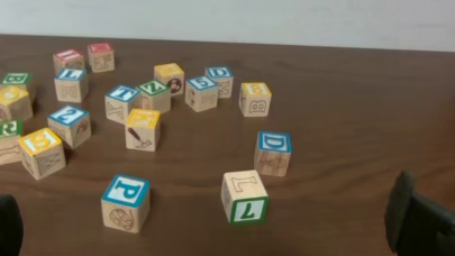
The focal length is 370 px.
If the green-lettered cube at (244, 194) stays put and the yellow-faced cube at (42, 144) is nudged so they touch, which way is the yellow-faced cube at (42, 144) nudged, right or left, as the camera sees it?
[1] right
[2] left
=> [1] right
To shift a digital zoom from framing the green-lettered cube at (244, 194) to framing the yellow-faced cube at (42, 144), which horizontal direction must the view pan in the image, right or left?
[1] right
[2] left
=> [2] left
